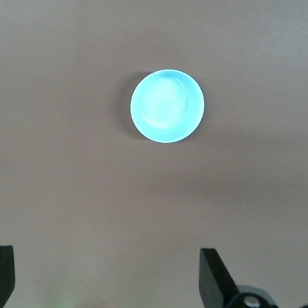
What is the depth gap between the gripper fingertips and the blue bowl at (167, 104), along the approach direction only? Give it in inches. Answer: That'd be 15.7 inches.
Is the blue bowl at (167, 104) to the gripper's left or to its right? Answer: right
